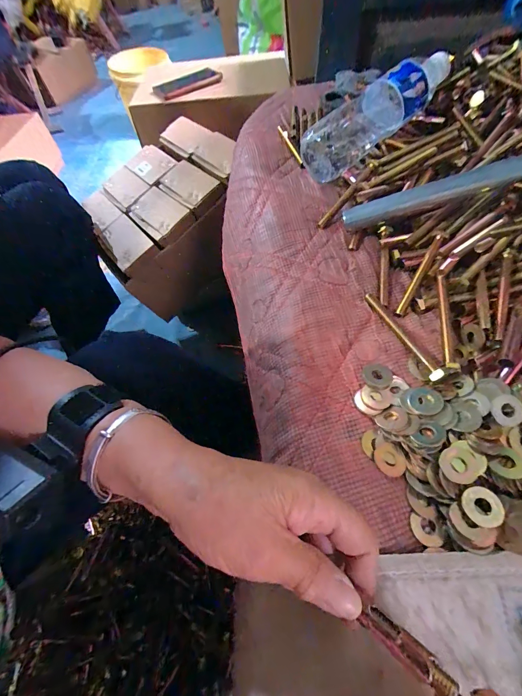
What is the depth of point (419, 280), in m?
0.31
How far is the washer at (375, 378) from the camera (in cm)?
27.0
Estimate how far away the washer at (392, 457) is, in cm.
23.5
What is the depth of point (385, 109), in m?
0.37
